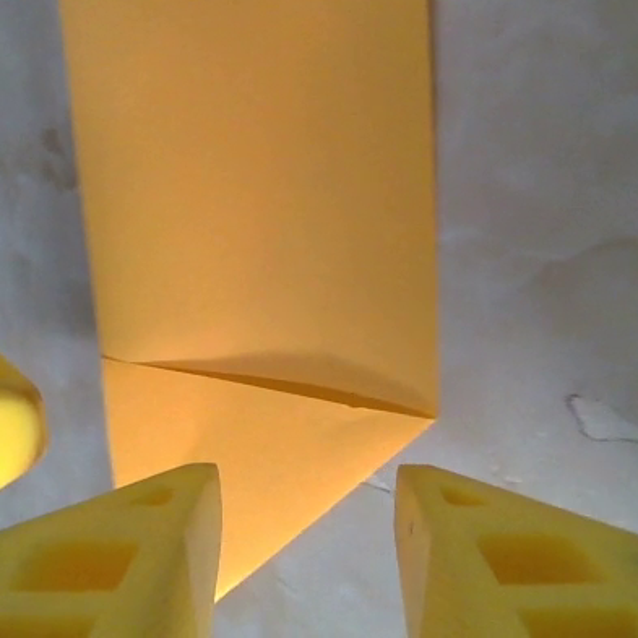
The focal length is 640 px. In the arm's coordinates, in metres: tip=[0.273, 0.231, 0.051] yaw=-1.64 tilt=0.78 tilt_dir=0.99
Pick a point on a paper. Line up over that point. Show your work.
Paper: at (249, 68)
Where the gripper would land: (446, 420)
Gap right in the image ≈ -0.046 m
Gap up in the image ≈ 0.072 m
Image right, in the arm's axes = (cos(yaw), sin(yaw)) = (cos(-1.64), sin(-1.64)) = (-0.069, -0.998)
Image up, in the arm's axes = (-sin(yaw), cos(yaw)) = (0.998, -0.069)
Move = gap right · image right + gap up · image up = -0.046 · (-0.069, -0.998) + 0.072 · (0.998, -0.069) = (0.075, 0.041) m
Target = tip + move = (0.273, 0.231) + (0.075, 0.041) = (0.348, 0.272) m
Distance to move = √(0.075² + 0.041²) = 0.085 m
Lined up already (within 0.02 m)? 0.085 ≥ 0.02, so no
